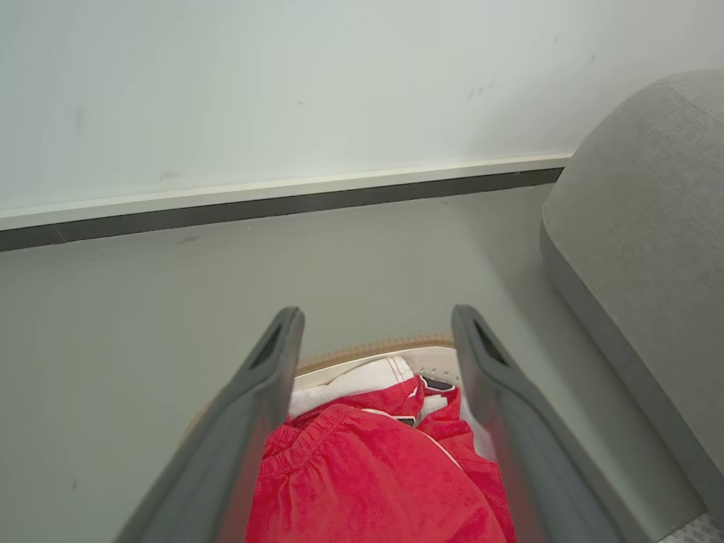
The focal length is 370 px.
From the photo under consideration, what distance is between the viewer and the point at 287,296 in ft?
1.821

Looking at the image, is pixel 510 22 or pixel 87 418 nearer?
pixel 87 418

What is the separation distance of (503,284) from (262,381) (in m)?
0.588

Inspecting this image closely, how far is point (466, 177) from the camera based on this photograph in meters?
0.719

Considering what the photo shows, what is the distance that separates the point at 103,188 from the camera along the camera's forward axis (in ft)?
1.770

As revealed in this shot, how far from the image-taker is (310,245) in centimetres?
62.6

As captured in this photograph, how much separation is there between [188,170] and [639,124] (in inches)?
23.09

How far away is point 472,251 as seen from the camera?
0.650m

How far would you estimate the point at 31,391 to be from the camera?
1.422ft

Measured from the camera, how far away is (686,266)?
35.0 cm

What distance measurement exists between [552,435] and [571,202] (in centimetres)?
50.2

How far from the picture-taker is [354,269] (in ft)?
1.968

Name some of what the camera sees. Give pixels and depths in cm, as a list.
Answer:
- clothing (370, 475): 27.6 cm

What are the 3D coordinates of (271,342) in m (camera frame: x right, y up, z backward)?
(-0.023, -0.018, -0.095)

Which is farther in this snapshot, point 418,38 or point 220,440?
point 418,38

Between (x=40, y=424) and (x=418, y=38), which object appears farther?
(x=418, y=38)

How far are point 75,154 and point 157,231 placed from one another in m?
0.157

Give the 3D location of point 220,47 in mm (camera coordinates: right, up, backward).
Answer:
(-171, 271, -452)
